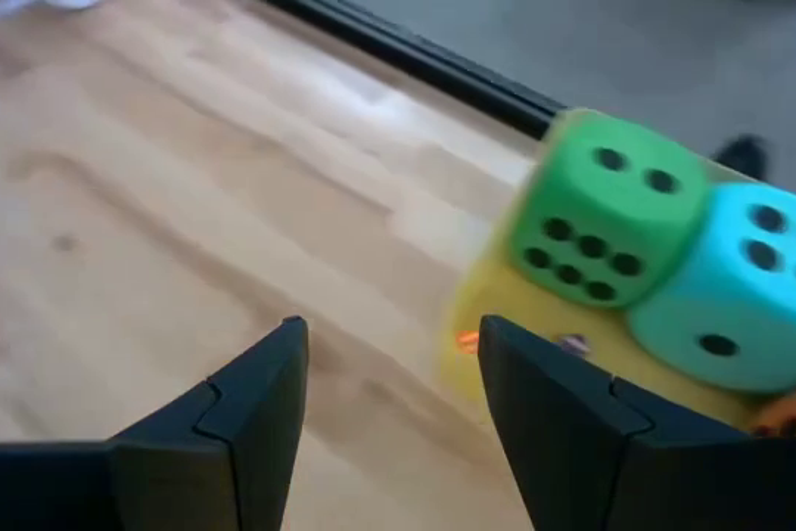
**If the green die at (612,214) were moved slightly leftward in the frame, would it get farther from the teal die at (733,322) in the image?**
Yes

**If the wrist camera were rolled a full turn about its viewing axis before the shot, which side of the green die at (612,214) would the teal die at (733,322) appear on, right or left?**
Right

